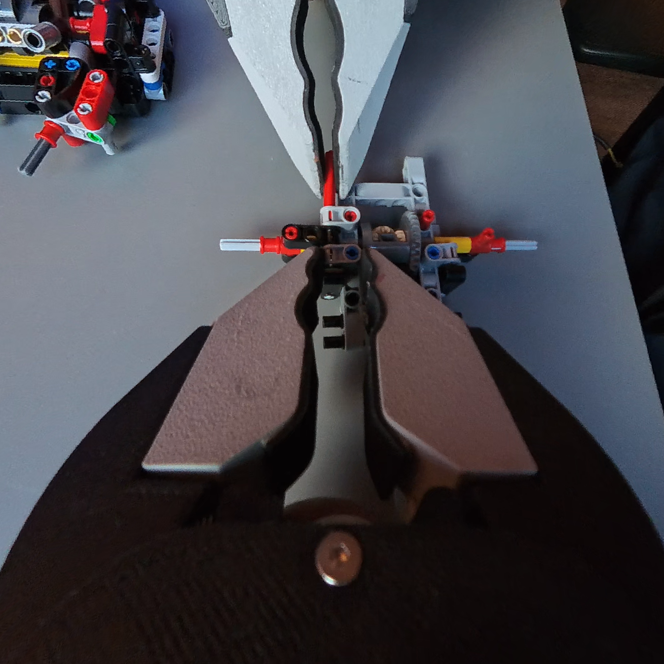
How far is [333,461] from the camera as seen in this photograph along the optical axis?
0.505 feet

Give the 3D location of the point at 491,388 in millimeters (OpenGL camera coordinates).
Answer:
(32, -11, -79)

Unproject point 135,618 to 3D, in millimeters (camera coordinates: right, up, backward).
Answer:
(-23, -32, -50)

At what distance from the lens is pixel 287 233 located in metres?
0.148

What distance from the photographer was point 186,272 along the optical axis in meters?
0.160

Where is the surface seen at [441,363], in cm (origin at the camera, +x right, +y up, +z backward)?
(2.4, -0.6, -8.5)

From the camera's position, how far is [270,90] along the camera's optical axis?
129 mm

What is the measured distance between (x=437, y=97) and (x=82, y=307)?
0.201 meters

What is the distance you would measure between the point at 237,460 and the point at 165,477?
0.012 meters

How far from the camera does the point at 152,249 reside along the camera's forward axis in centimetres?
16.0

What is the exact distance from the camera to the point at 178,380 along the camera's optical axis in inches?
3.26

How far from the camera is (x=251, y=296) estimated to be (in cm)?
10.5

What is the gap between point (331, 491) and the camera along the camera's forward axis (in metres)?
0.152

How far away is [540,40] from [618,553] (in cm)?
28.3

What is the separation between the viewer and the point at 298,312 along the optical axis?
0.099m
